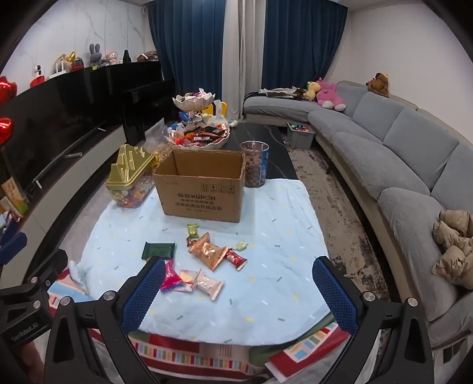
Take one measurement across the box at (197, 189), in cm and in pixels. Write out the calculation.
Physical size: about 20.6 cm
Edges: (196, 218), (200, 150)
Size in the image = sqrt((200 - 196)^2 + (218 - 150)^2) = 68 px
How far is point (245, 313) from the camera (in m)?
0.324
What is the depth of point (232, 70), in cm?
212.0
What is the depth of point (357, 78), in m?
1.768
